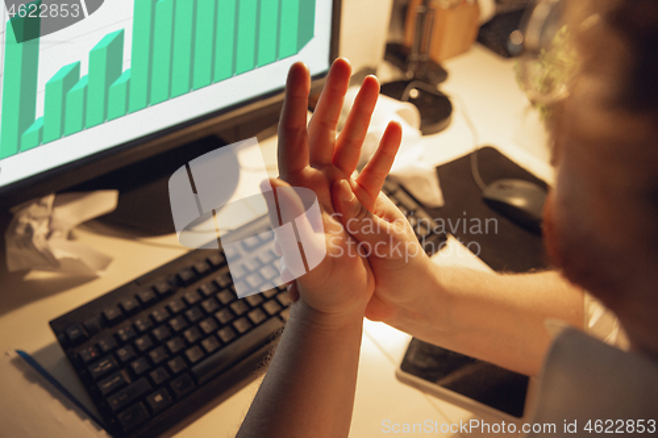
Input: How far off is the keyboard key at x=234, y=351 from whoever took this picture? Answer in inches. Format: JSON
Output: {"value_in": 22.5}
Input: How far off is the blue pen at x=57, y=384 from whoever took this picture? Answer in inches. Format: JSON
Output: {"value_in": 21.9}
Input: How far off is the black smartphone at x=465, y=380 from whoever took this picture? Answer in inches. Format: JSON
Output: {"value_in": 23.1}
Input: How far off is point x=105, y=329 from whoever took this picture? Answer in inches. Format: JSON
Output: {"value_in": 22.8}
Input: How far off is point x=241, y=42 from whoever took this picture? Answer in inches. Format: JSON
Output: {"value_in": 24.9}
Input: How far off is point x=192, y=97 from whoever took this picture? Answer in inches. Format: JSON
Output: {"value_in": 25.1}
